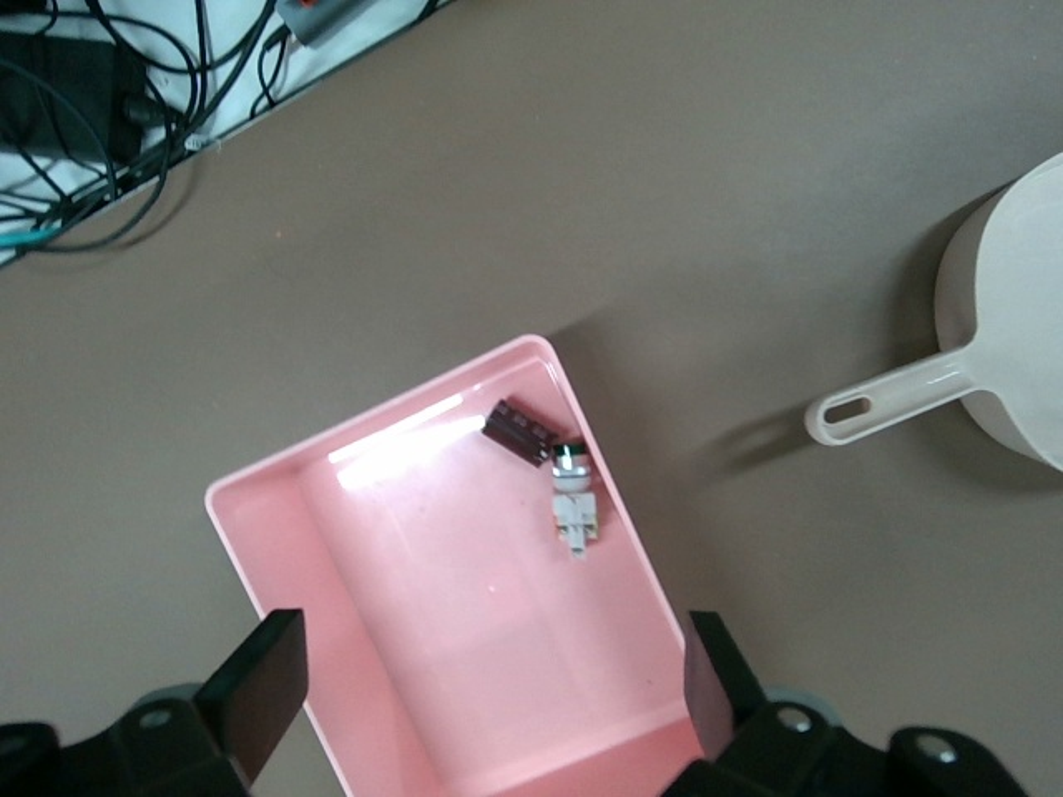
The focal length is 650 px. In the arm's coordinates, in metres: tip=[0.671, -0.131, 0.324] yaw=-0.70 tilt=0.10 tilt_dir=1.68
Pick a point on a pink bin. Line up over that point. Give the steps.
Pink bin: at (485, 663)
Spot straight below the gripper: (552, 481)
Gap right in the image ≈ -0.058 m
Gap up in the image ≈ -0.147 m
Image right, in the arm's axes = (cos(yaw), sin(yaw)) = (cos(-0.70), sin(-0.70)) = (0.765, -0.644)
Image up, in the arm's axes = (-sin(yaw), cos(yaw)) = (0.644, 0.765)
Move = gap right × image right + gap up × image up = -0.058 × (0.765, -0.644) + (-0.147) × (0.644, 0.765) = (-0.139, -0.075) m
Target = tip + move = (0.671, -0.131) + (-0.139, -0.075) = (0.532, -0.206) m
Length of the move = √((-0.139)² + (-0.075)²) = 0.158 m
Lined up before the move (within 0.02 m)? 0.158 ≥ 0.02, so no
